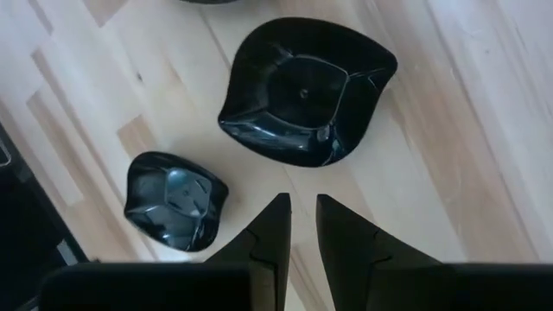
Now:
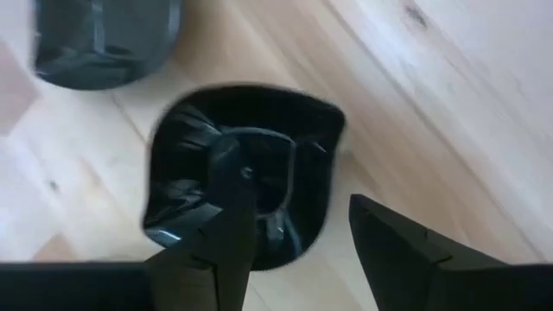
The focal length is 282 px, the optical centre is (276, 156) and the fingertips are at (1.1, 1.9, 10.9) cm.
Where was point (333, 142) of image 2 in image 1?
[384, 82]
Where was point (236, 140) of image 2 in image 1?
[301, 64]
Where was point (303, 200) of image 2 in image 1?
[351, 121]
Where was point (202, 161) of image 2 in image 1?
[271, 77]
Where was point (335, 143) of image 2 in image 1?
[386, 83]
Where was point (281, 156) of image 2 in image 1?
[335, 84]
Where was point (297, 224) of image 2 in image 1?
[341, 136]
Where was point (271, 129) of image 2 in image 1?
[332, 61]
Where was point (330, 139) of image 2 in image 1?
[381, 78]
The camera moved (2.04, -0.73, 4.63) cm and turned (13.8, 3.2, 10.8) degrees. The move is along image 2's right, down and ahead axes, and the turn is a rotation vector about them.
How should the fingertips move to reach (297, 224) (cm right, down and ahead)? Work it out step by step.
Same point in image 1: (341, 136)
Lens distortion: small
Without the rotation = (341, 136) rotated by (-13.8, -3.2, -10.8) degrees = (327, 193)
Parallax in y = 193 - 224 = -31 px
Pixels from centre = 193 - 156 = 37 px
Depth = (focal length * move down - pixels from centre * move ahead) / parallax = (282 * (-0.73) - 37 * 4.63) / (-31) = (-205.86 - 171.31) / (-31) = -377.17 / (-31) = 12.2 cm
Right of the camera = (x - centre x) * depth / focal length = (297 - 276) * 12.2 / 282 = 0.9 cm
Down from the camera = (y - centre y) * depth / focal length = (224 - 156) * 12.2 / 282 = 2.9 cm
From the fingertips = (right, down, depth) - fingertips = (0.9, 2.9, 12.2) - (1.1, 1.9, 10.9) = (-0.2, 1.0, 1.3) cm
Would closing now pinch that exact spot? maybe
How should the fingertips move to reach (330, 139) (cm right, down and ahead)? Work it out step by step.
Same point in image 1: (381, 78)
Lens distortion: small
Without the rotation = (381, 78) rotated by (-13.8, -3.2, -10.8) degrees = (350, 133)
Parallax in x = 350 - 330 = 20 px
Pixels from centre = 350 - 276 = 74 px
Depth = (focal length * move right - pixels from centre * move ahead) / parallax = (282 * 2.04 - 74 * 4.63) / 20 = (575.28 - 342.62) / 20 = 232.66 / 20 = 11.6 cm
Right of the camera = (x - centre x) * depth / focal length = (330 - 276) * 11.6 / 282 = 2.2 cm
Down from the camera = (y - centre y) * depth / focal length = (139 - 156) * 11.6 / 282 = -0.7 cm
From the fingertips = (right, down, depth) - fingertips = (2.2, -0.7, 11.6) - (1.1, 1.9, 10.9) = (1.1, -2.6, 0.7) cm
Would closing now pinch that exact spot? no
